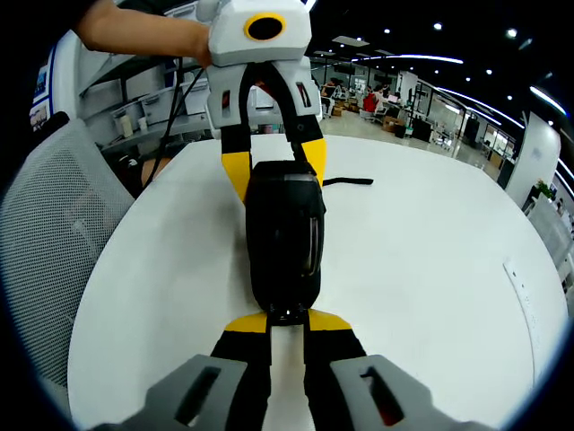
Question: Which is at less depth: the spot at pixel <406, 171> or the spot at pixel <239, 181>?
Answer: The spot at pixel <239, 181>

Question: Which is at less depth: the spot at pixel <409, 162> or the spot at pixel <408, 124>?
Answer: The spot at pixel <409, 162>

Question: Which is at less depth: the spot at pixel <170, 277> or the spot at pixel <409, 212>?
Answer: The spot at pixel <170, 277>

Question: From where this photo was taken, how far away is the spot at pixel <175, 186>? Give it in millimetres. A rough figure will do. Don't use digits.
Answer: Two hundred fifty-three millimetres

